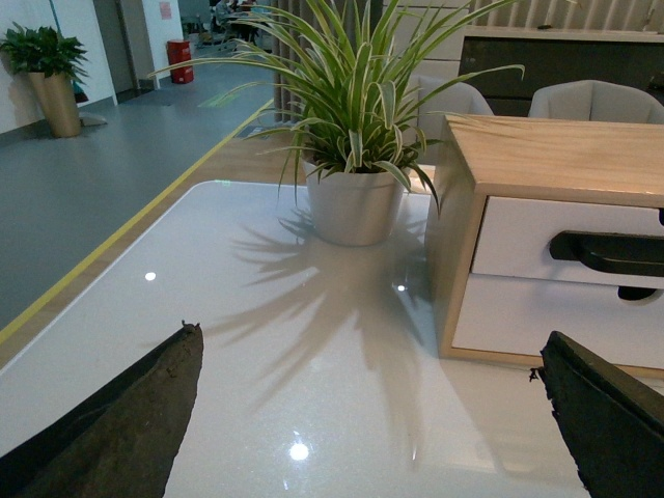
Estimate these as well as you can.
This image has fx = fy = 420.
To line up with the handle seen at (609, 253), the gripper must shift right.
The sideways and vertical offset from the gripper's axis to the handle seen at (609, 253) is 8.8in right and 4.0in down.
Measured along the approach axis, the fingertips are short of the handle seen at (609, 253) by 8.7in.
